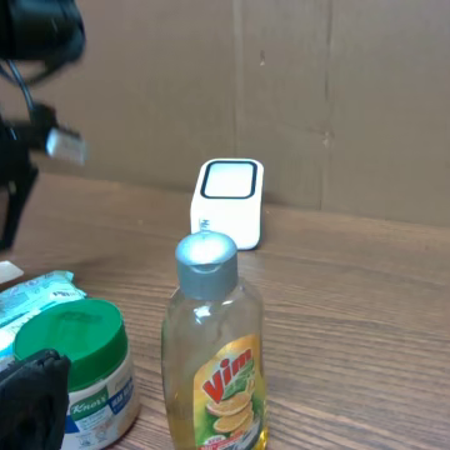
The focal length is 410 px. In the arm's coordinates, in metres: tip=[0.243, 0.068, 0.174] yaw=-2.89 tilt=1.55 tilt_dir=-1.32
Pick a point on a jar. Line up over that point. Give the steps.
Jar: pixel (78, 329)
Where the gripper would land: below the image
Offset right in the image ≈ -0.133 m
Offset up in the image ≈ 0.134 m
Image right, in the arm's axes = (cos(yaw), sin(yaw)) = (cos(-2.89), sin(-2.89)) = (-0.969, -0.249)
Image up, in the arm's axes = (-sin(yaw), cos(yaw)) = (0.249, -0.969)
Move = offset right * image right + offset up * image up = -0.133 * (-0.969, -0.249) + 0.134 * (0.249, -0.969) = (0.162, -0.097) m
Goal = tip + move = (0.243, 0.068) + (0.162, -0.097) = (0.405, -0.029) m
Length of the move = sqrt(0.162^2 + (-0.097)^2) = 0.189 m
Already lined up (within 0.02 m)? 0.189 >= 0.02, so no
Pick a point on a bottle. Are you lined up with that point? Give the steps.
Bottle: pixel (214, 375)
Where the gripper would land: below the image
Offset right in the image ≈ -0.035 m
Offset up in the image ≈ 0.085 m
Image right, in the arm's axes = (cos(yaw), sin(yaw)) = (cos(-2.89), sin(-2.89)) = (-0.969, -0.249)
Image up, in the arm's axes = (-sin(yaw), cos(yaw)) = (0.249, -0.969)
Move = offset right * image right + offset up * image up = -0.035 * (-0.969, -0.249) + 0.085 * (0.249, -0.969) = (0.055, -0.074) m
Goal = tip + move = (0.243, 0.068) + (0.055, -0.074) = (0.298, -0.006) m
Length of the move = sqrt(0.055^2 + (-0.074)^2) = 0.092 m
Lined up (within 0.02 m)? 0.092 >= 0.02, so no
